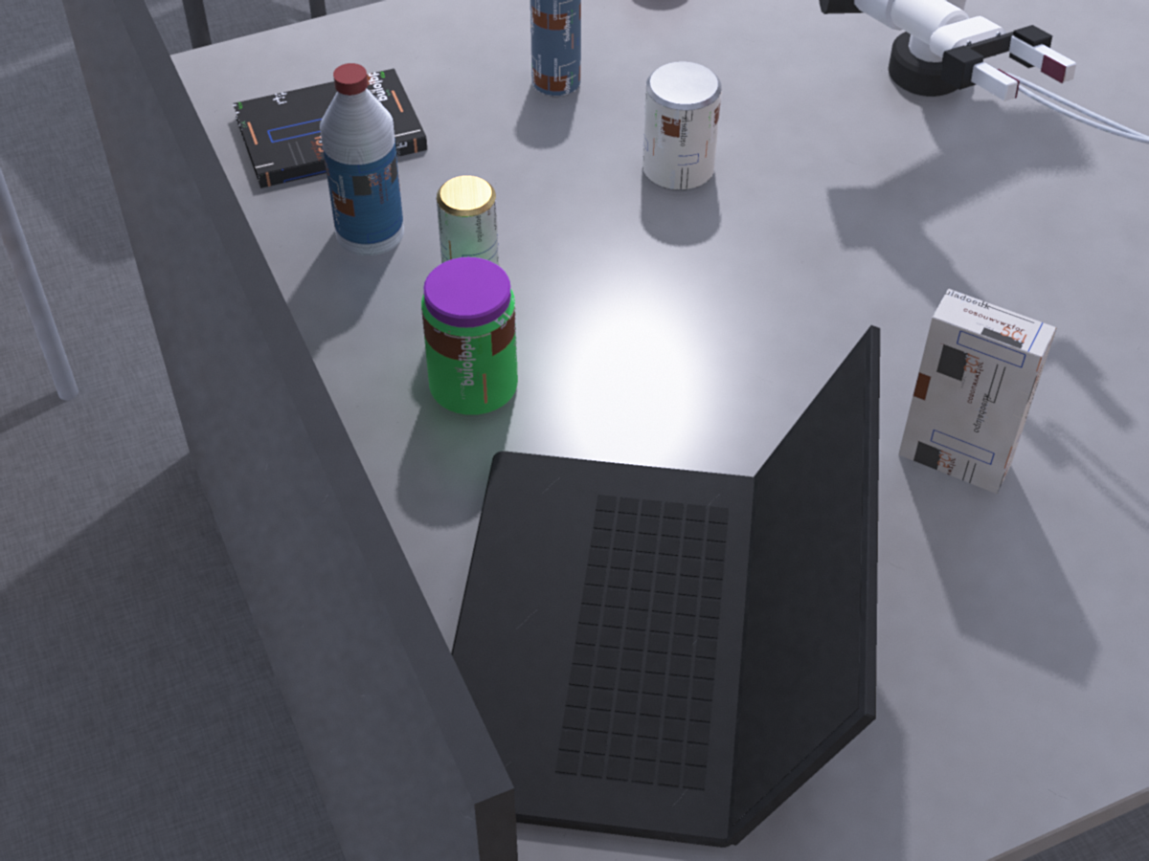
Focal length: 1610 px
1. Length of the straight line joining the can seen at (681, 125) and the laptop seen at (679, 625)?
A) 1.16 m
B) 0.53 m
B) 0.53 m
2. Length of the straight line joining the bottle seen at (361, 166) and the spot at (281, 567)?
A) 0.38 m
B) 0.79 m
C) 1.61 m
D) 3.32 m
A) 0.38 m
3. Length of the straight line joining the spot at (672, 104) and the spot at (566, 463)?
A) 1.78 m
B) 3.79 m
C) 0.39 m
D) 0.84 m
C) 0.39 m
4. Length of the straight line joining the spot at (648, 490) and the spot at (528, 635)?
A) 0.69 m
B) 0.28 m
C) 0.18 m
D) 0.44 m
C) 0.18 m
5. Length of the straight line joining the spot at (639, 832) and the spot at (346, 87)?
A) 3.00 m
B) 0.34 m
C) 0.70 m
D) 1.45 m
C) 0.70 m
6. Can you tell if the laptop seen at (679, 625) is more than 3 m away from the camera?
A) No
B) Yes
A) No
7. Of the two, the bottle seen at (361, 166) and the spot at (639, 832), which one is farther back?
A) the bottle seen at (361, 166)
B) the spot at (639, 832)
A) the bottle seen at (361, 166)
